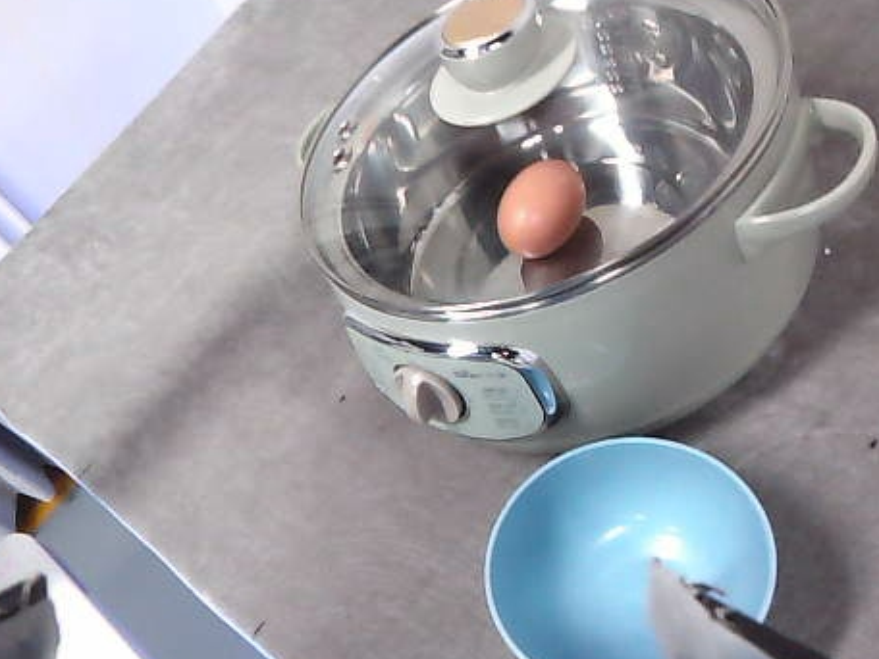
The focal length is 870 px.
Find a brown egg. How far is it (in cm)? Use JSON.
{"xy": [542, 203], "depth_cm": 45.8}
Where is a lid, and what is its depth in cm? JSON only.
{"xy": [644, 78], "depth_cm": 46.7}
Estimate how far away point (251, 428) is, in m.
0.592
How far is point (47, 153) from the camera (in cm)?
150.7
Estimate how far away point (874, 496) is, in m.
0.390
